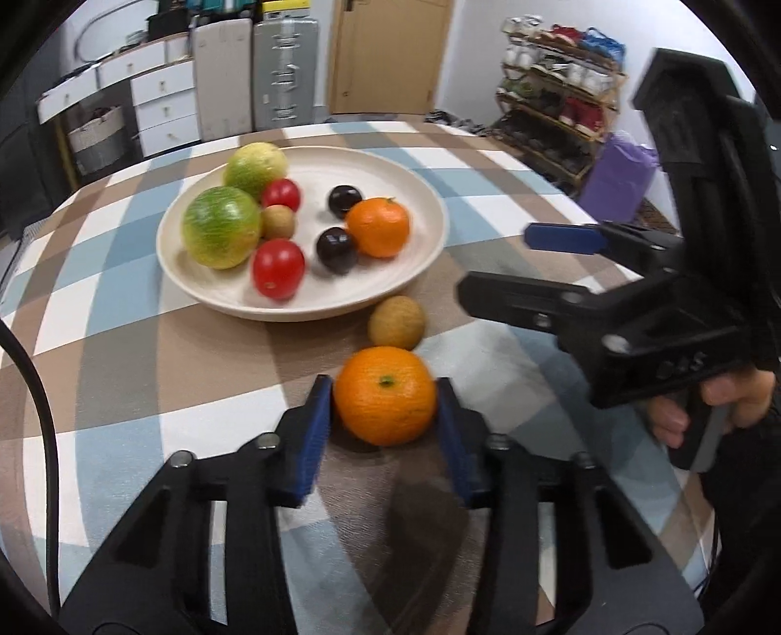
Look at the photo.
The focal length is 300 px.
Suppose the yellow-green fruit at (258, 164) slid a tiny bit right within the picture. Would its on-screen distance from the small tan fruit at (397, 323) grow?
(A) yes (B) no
(B) no
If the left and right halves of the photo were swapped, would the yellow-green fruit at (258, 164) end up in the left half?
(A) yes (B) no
(B) no
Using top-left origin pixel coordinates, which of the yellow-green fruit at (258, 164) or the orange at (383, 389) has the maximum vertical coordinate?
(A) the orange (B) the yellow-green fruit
(A) the orange
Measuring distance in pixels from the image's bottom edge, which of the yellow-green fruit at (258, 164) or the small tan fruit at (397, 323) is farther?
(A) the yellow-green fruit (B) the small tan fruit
(A) the yellow-green fruit
